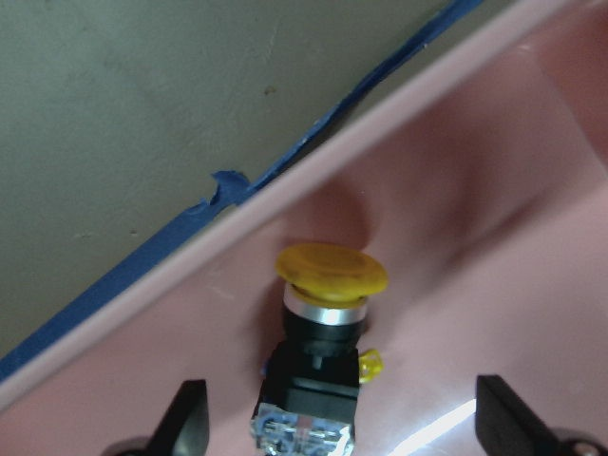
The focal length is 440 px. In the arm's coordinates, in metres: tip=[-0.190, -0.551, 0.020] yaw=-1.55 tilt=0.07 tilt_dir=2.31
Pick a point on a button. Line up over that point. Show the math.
Button: pixel (321, 332)
Where the gripper would land: (338, 388)
Offset right in the picture ≈ -0.005 m
Offset up in the picture ≈ 0.026 m
Picture right, in the arm's axes = (cos(yaw), sin(yaw)) = (cos(-1.55), sin(-1.55)) = (0.021, -1.000)
Picture up, in the arm's axes = (-sin(yaw), cos(yaw)) = (1.000, 0.021)
Move = offset right · picture right + offset up · picture up = -0.005 · (0.021, -1.000) + 0.026 · (1.000, 0.021) = (0.026, 0.006) m
Goal = tip + move = (-0.190, -0.551) + (0.026, 0.006) = (-0.164, -0.545) m
Length of the move = √(0.026² + 0.006²) = 0.027 m
Lined up already (within 0.02 m)? 0.027 ≥ 0.02, so no
